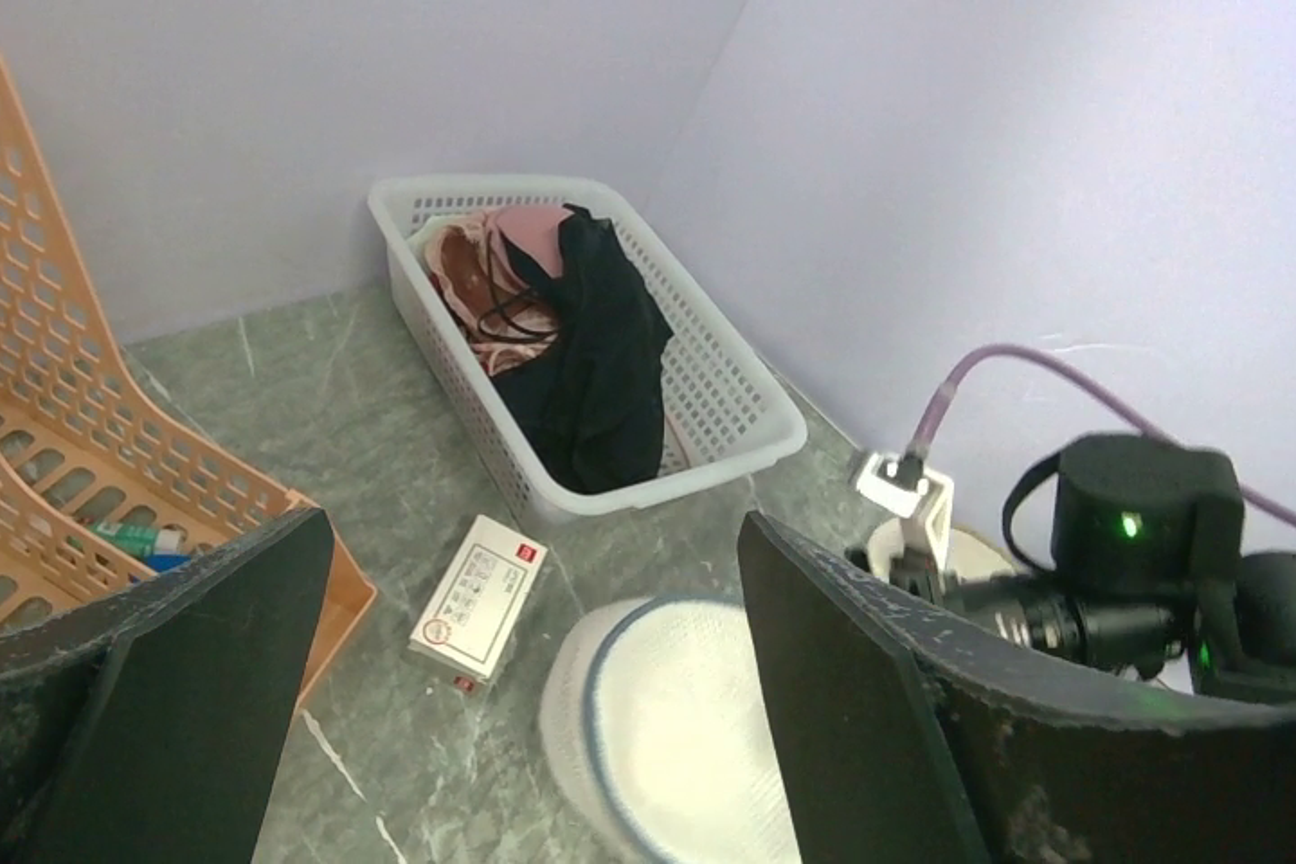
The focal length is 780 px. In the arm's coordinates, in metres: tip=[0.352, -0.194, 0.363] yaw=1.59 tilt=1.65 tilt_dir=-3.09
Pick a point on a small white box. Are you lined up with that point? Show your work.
Small white box: pixel (467, 621)
Going straight down, the gripper lands: below the picture
Error right in the picture ~ 0.047 m
Error up in the picture ~ 0.165 m
Picture right, in the arm's axes = (cos(yaw), sin(yaw)) = (cos(1.59), sin(1.59)) = (-0.019, 1.000)
Picture up, in the arm's axes = (-sin(yaw), cos(yaw)) = (-1.000, -0.019)
Move = error right * picture right + error up * picture up = 0.047 * (-0.019, 1.000) + 0.165 * (-1.000, -0.019) = (-0.166, 0.044) m
Goal = tip + move = (0.352, -0.194) + (-0.166, 0.044) = (0.186, -0.150) m
Length of the move = sqrt((-0.166)**2 + 0.044**2) = 0.172 m
Lined up (within 0.02 m)? 0.172 >= 0.02, so no
